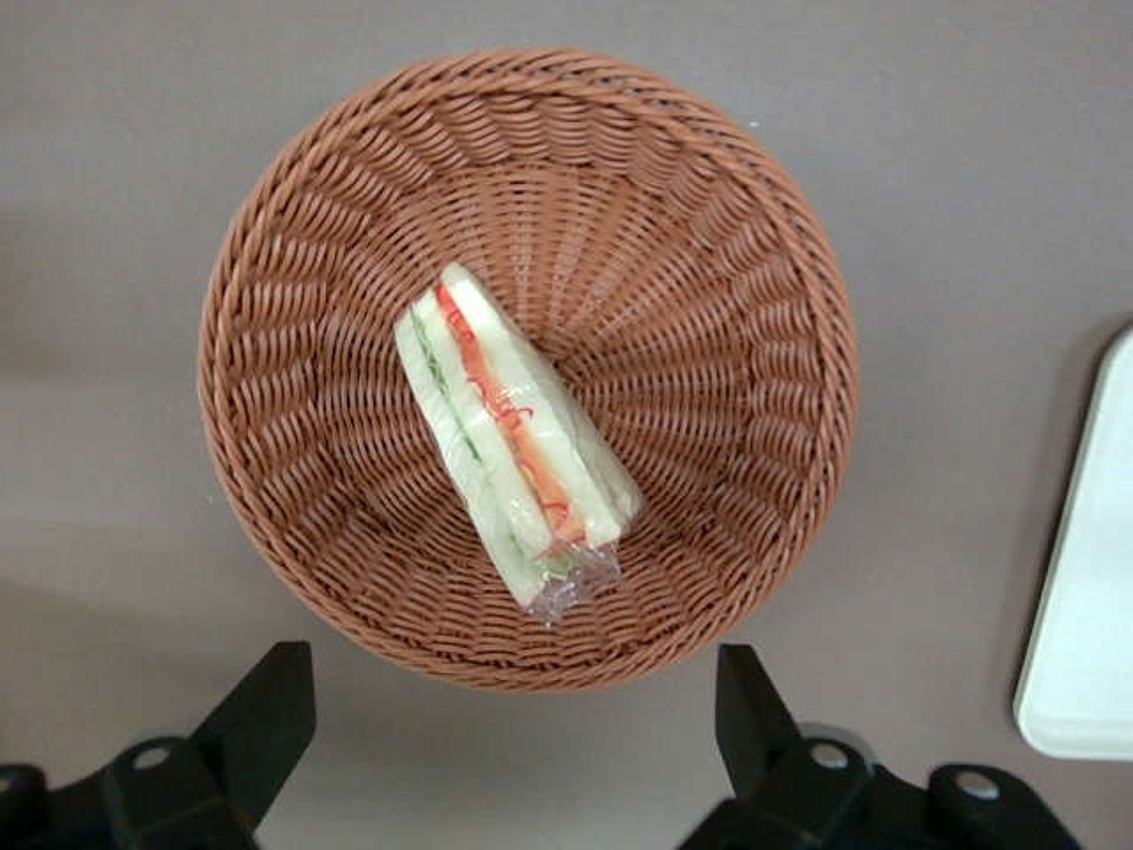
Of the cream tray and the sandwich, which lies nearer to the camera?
the sandwich
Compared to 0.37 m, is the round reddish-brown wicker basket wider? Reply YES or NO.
NO
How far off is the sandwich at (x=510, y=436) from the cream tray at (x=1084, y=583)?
about 0.346 m
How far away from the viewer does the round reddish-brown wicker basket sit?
about 0.314 m
